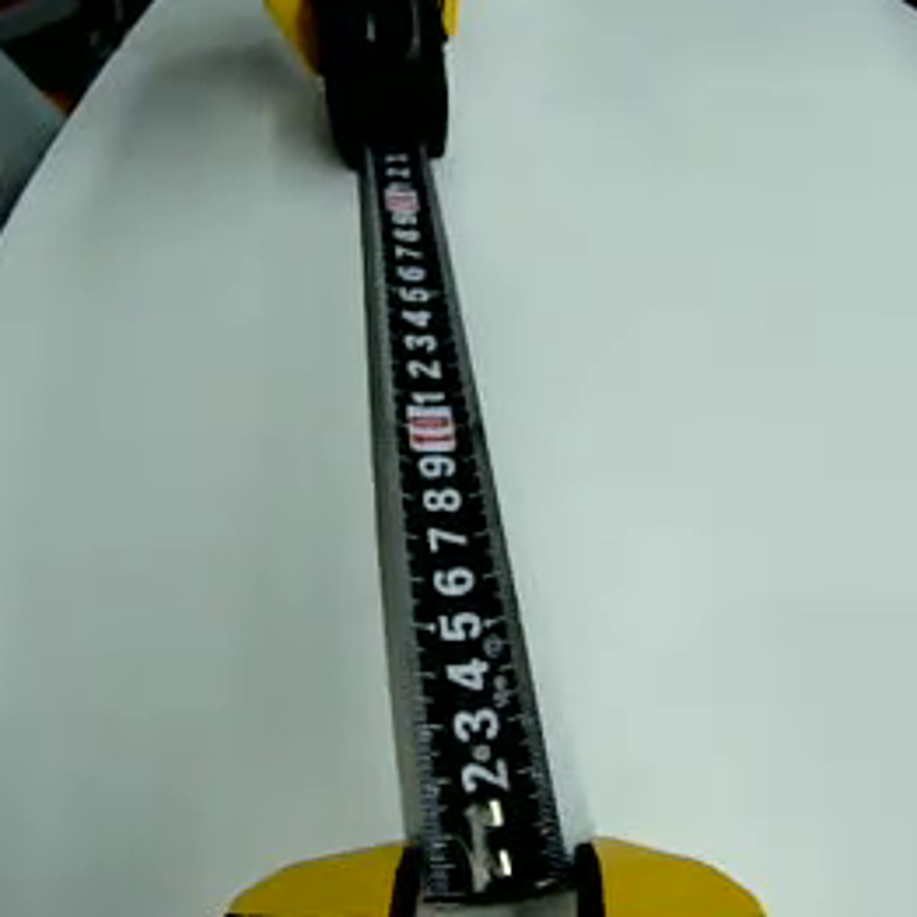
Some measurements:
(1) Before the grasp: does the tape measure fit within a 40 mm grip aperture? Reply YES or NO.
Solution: YES
